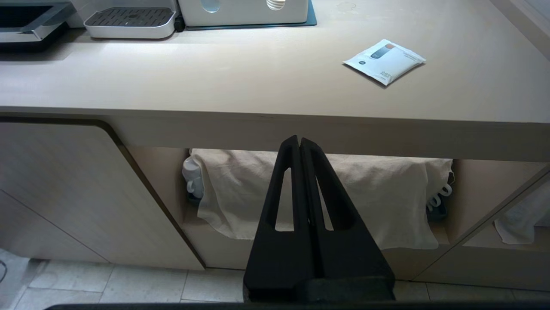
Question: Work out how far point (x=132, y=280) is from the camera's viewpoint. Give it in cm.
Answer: 115.1 centimeters

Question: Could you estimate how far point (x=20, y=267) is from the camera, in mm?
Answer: 1209 millimeters

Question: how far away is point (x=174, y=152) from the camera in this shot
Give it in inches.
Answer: 29.5 inches

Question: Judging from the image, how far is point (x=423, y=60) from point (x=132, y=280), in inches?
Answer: 50.3 inches

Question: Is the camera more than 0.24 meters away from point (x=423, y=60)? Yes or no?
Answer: yes

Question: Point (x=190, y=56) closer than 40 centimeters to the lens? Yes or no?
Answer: no

